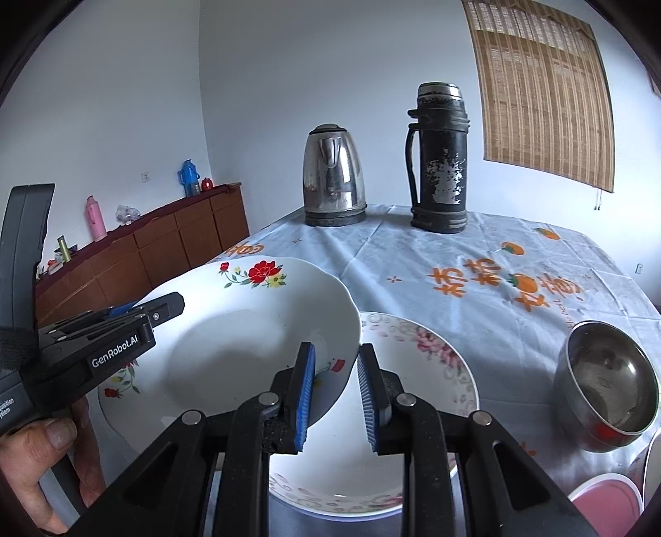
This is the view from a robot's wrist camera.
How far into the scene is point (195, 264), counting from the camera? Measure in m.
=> 1.956
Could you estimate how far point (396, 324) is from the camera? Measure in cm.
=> 21.8
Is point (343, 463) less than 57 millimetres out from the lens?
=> Nope
